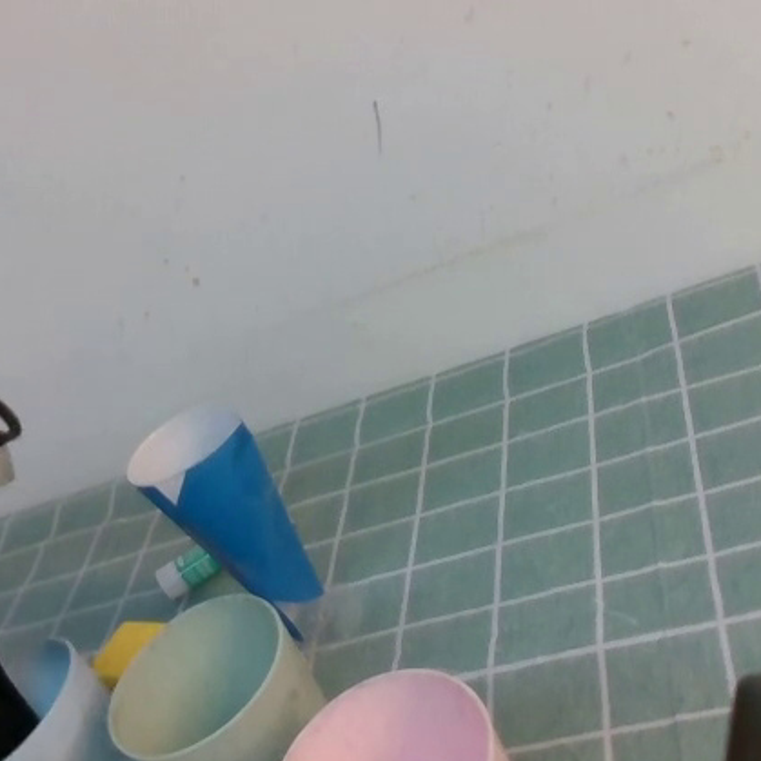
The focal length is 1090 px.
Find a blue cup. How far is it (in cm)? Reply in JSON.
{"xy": [198, 467], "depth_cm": 46.8}
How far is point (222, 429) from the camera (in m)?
0.50
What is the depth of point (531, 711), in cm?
45.3
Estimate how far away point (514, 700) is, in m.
0.46
